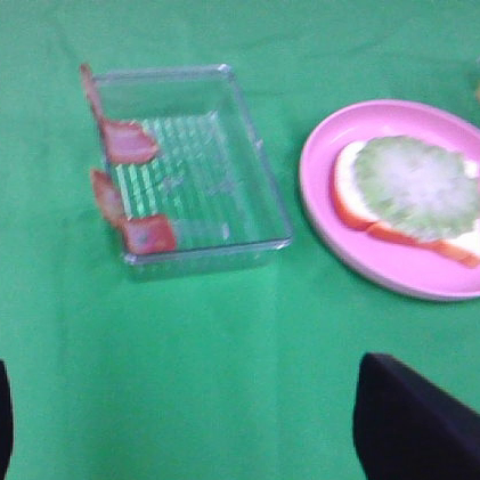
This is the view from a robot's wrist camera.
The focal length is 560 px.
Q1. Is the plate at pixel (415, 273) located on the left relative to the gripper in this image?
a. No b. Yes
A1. a.

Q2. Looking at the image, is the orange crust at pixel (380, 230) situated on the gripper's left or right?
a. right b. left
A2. a.

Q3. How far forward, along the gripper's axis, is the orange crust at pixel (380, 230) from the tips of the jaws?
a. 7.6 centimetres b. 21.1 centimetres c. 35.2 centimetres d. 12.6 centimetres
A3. c.

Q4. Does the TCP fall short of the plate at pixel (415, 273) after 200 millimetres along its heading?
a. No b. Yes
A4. b.

